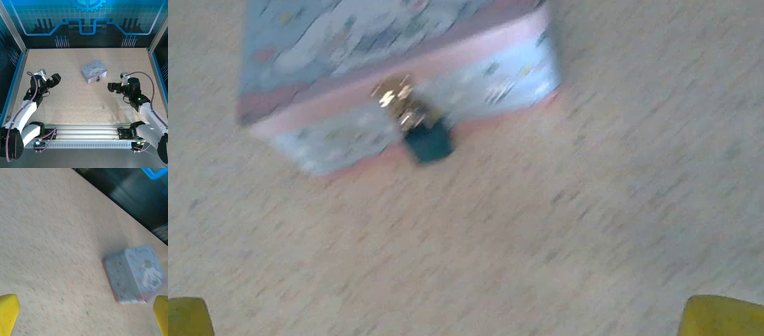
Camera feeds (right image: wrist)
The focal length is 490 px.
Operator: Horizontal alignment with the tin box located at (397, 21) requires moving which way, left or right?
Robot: left
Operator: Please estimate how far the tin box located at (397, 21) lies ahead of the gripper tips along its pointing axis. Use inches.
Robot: approximately 8in
